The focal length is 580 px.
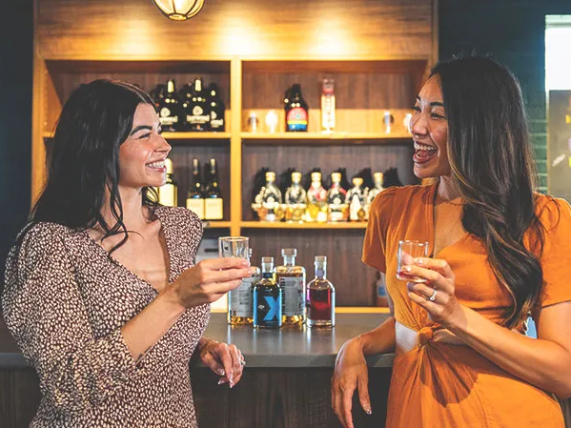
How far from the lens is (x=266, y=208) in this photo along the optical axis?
10.4 feet

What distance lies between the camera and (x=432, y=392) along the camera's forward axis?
1.17 meters

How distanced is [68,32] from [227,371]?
91.6 inches

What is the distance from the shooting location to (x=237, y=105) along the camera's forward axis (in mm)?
3038

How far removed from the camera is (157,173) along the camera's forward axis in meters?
1.40

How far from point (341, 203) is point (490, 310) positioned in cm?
203

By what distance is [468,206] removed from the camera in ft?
4.07

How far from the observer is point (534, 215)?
1.17 metres

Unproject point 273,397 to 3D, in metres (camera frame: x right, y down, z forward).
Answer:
(-0.03, 0.48, 1.54)

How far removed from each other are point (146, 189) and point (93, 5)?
188 centimetres

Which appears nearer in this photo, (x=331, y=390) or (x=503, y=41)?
(x=331, y=390)

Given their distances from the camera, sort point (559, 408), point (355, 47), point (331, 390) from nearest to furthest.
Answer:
point (559, 408) < point (331, 390) < point (355, 47)

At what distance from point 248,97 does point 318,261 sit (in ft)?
5.88

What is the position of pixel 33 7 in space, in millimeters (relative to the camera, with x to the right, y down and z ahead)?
(-1283, -1055, 2992)

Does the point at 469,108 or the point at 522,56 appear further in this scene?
the point at 522,56

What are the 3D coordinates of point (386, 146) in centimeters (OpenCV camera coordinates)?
(58, -39, 335)

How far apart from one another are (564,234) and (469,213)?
0.62 ft

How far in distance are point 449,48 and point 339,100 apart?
2.27 feet

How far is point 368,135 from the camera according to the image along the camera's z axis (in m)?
3.06

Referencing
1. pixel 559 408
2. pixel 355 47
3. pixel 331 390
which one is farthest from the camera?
pixel 355 47

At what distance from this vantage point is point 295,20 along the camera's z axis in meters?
3.02

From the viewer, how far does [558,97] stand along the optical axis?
3.33 meters

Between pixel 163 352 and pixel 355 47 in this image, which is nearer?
pixel 163 352
